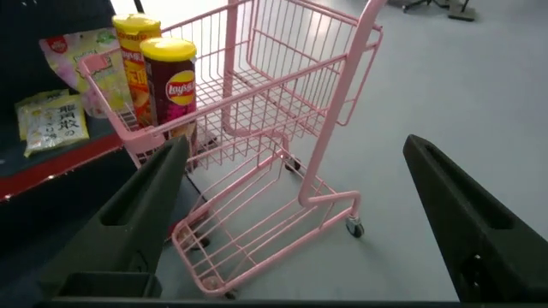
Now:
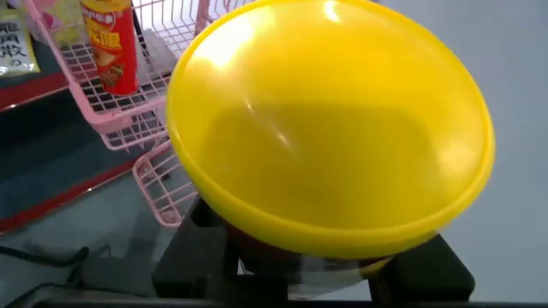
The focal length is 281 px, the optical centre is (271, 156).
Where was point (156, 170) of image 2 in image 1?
[195, 233]
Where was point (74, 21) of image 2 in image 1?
[120, 93]
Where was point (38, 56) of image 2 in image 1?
[89, 127]
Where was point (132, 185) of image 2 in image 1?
[172, 254]
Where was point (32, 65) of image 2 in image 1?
[83, 133]
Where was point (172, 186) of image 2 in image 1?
[212, 251]
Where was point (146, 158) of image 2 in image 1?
[185, 223]
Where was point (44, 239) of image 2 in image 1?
out of view
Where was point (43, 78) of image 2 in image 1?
[91, 143]
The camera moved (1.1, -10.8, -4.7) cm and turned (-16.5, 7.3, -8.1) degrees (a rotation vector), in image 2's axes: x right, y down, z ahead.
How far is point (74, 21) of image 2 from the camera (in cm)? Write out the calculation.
In image 1: (120, 93)
Lens distortion: small
With the camera's turn undone = (120, 93) rotated by (16.5, -7.3, 8.1) degrees = (64, -41)
Shift in y = -41 - 21 = -62 px
Pixels from centre = -41 - 156 = -197 px
Depth = (focal length * move down - pixels from centre * move ahead) / shift = (281 * (-10.8) - (-197) * (-4.7)) / (-62) = (-3034.8 - 925.9) / (-62) = -3960.7 / (-62) = 63.9 cm
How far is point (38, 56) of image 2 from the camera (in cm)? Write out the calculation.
In image 1: (89, 127)
Lens distortion: small
With the camera's turn undone = (89, 127) rotated by (16.5, -7.3, 8.1) degrees = (25, -2)
Shift in y = -2 - 56 = -58 px
Pixels from centre = -2 - 156 = -158 px
Depth = (focal length * move down - pixels from centre * move ahead) / shift = (281 * (-10.8) - (-158) * (-4.7)) / (-58) = (-3034.8 - 742.6) / (-58) = -3777.4 / (-58) = 65.1 cm
